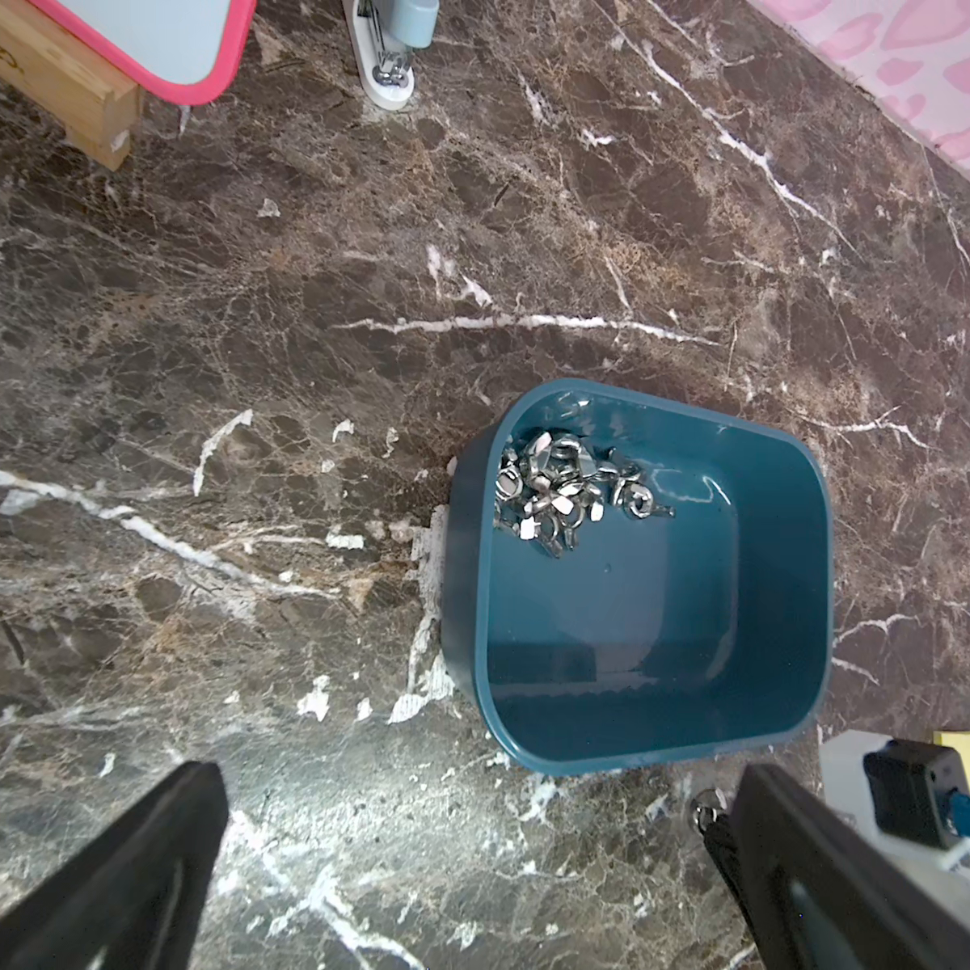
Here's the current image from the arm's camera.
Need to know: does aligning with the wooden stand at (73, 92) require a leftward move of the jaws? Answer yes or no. Yes.
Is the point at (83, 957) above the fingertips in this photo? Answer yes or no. No.
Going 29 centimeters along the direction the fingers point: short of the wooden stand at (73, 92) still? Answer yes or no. No.
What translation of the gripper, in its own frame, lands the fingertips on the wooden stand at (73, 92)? 13.0 centimeters left, then 11.5 centimeters up, then 14.7 centimeters forward.
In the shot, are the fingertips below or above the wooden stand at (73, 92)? Below.
